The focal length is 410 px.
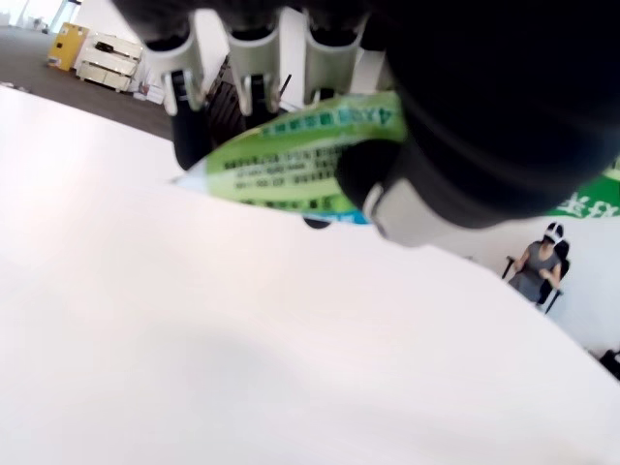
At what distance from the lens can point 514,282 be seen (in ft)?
10.172

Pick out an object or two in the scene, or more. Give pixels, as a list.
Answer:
- tube (300, 161)
